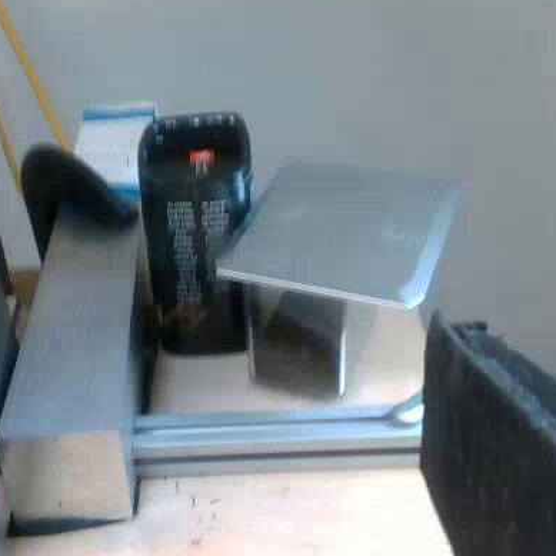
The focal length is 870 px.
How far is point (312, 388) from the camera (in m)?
0.644
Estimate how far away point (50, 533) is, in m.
0.573
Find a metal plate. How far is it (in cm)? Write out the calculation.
Pixel: (349, 233)
Edges: (249, 216), (441, 247)
Size in the image = √((441 − 249)² + (247 − 216)²) = 194 px
Real size ≈ 14.0 cm
Distance from the camera = focal length × real size / size in the image = 870 × 14.0 / 194 = 62.8 cm
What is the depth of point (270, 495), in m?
0.585
